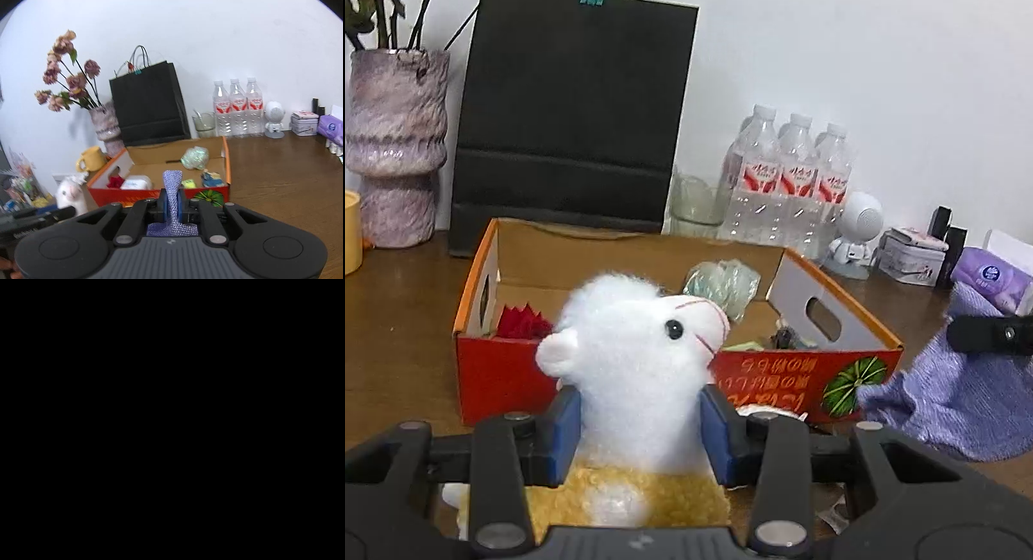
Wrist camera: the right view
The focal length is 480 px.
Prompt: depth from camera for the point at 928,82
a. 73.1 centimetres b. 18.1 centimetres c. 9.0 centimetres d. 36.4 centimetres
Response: a. 73.1 centimetres

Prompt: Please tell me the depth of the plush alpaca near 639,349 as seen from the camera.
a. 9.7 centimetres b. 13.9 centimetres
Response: b. 13.9 centimetres

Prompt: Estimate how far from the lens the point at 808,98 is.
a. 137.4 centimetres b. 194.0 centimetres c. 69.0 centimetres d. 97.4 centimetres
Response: c. 69.0 centimetres

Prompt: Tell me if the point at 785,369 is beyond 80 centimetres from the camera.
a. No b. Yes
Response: a. No

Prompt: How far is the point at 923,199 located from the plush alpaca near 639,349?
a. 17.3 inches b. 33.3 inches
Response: b. 33.3 inches

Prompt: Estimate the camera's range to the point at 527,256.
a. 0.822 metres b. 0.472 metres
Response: b. 0.472 metres

